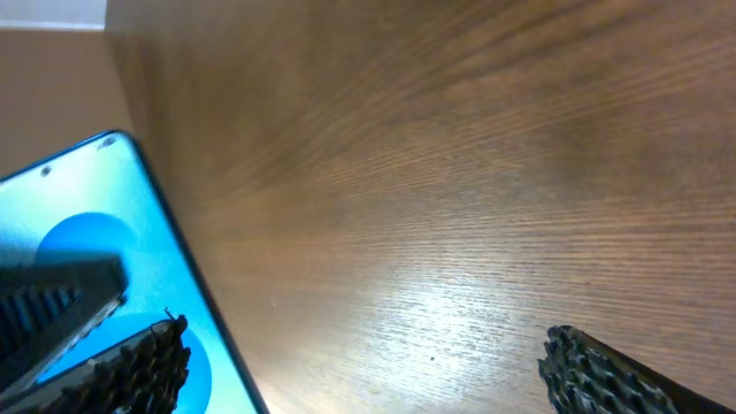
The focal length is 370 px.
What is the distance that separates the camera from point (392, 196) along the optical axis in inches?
8.72

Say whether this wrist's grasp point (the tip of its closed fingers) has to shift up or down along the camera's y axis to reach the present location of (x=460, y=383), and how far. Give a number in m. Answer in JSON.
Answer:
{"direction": "down", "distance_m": 0.067}

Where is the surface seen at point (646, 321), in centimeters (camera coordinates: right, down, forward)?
(10.2, 4.2, 13.4)

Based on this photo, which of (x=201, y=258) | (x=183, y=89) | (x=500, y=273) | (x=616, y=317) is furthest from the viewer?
(x=201, y=258)

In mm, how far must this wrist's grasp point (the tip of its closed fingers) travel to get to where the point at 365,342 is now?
198

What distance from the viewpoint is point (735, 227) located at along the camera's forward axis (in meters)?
0.111

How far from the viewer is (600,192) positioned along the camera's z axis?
13.6 cm

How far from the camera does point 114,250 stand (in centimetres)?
15.4

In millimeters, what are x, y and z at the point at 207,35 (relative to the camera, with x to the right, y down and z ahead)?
(-158, -172, 372)

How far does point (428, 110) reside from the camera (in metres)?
0.187

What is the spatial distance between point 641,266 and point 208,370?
0.170 m

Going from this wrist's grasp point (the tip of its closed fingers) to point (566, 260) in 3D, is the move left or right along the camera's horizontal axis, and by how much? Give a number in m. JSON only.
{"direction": "right", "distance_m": 0.083}

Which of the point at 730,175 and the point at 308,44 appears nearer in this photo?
the point at 730,175

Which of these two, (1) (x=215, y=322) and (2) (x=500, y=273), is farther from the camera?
(2) (x=500, y=273)

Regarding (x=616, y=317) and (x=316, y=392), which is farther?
(x=316, y=392)

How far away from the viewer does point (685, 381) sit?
129mm

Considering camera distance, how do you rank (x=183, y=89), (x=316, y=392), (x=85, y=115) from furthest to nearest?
(x=85, y=115) > (x=183, y=89) > (x=316, y=392)

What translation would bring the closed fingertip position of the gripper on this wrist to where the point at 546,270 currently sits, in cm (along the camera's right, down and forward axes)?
(7.8, -0.7, 6.4)

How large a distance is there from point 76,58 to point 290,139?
0.708 m

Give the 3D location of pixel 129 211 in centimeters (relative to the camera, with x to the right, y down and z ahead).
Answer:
(-9.9, 0.2, 15.5)

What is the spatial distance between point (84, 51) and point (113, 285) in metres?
0.820

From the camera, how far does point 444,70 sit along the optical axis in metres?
0.175

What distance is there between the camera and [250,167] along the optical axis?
0.365m

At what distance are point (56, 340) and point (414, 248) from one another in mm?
166

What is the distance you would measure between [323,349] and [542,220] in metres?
0.245

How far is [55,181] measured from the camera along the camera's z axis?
156 mm

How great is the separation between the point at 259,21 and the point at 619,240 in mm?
282
